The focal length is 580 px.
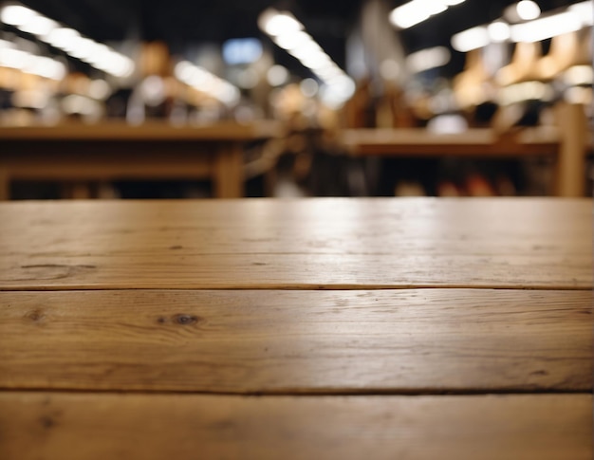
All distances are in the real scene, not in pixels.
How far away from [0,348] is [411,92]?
960 cm

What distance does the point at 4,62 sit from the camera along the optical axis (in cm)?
1210

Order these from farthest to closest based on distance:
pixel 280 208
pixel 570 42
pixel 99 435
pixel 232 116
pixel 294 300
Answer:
pixel 570 42 → pixel 232 116 → pixel 280 208 → pixel 294 300 → pixel 99 435

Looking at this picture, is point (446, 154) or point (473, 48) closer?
point (446, 154)

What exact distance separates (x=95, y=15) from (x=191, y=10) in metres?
2.36

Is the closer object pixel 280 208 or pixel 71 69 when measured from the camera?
pixel 280 208

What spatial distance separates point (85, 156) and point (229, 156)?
0.54 metres

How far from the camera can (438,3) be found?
8539 millimetres

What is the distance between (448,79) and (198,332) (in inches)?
574

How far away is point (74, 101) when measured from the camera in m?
9.84

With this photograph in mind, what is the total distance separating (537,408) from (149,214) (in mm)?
843

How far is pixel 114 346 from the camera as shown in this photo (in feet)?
1.58

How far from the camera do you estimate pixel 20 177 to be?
2.19m

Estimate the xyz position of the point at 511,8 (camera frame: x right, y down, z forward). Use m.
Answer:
(2.55, -2.63, 6.83)

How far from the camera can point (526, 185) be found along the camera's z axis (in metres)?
3.12

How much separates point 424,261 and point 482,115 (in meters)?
3.39

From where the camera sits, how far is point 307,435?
37cm

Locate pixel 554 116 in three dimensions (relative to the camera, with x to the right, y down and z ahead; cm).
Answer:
(90, -40, 202)

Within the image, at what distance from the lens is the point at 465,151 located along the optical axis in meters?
2.24

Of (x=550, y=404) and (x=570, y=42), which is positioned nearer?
(x=550, y=404)

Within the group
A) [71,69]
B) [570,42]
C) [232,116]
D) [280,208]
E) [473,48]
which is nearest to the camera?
[280,208]

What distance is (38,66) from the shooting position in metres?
14.6

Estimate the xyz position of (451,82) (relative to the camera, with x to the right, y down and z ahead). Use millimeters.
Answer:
(3703, -3555, 13820)
